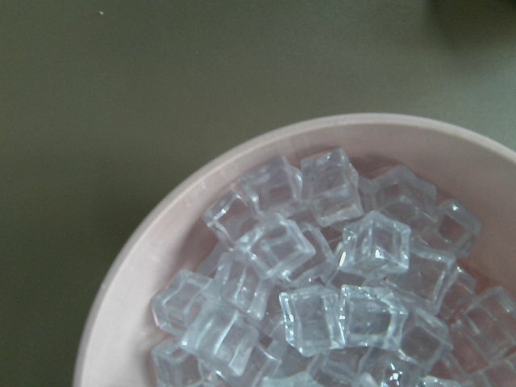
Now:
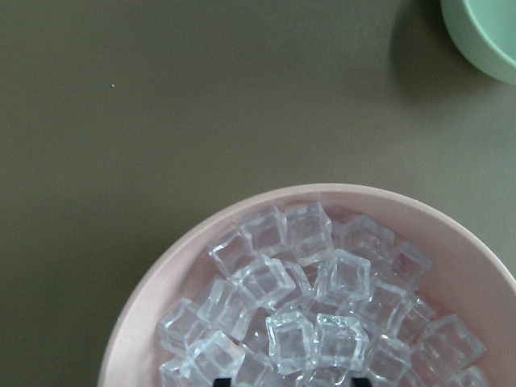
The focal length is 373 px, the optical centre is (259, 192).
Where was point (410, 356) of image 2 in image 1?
[449, 335]
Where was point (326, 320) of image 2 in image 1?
[352, 292]
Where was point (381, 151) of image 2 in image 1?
[411, 101]
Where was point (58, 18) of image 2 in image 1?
out of view
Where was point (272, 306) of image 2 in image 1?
[288, 277]
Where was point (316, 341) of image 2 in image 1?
[343, 317]
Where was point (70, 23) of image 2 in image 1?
out of view
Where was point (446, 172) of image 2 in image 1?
[485, 125]
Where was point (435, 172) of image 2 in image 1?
[473, 126]
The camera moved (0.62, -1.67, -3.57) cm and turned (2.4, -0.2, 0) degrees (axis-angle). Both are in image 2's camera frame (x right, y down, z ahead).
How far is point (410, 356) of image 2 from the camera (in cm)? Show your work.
Match in image 1: (449, 335)
Lens distortion: small
Corrected for the turn = (449, 335) rotated by (-2.4, 0.2, 0) degrees = (454, 354)
Disparity in x = 454 - 410 = 44 px
Pixels from centre = 454 - 259 = 195 px
Depth = (focal length · move right - pixels from centre · move ahead) / disparity = (373 · 0.62 - 195 · (-3.57)) / 44 = (231.26 - (-696.15)) / 44 = 927.41 / 44 = 21.1 cm
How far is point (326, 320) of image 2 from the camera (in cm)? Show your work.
Match in image 1: (352, 292)
Lens distortion: small
Corrected for the turn = (352, 292) rotated by (-2.4, 0.2, 0) degrees = (355, 309)
Disparity in x = 355 - 326 = 29 px
Pixels from centre = 355 - 259 = 96 px
Depth = (focal length · move right - pixels from centre · move ahead) / disparity = (373 · 0.62 - 96 · (-3.57)) / 29 = (231.26 - (-342.72)) / 29 = 573.98 / 29 = 19.8 cm
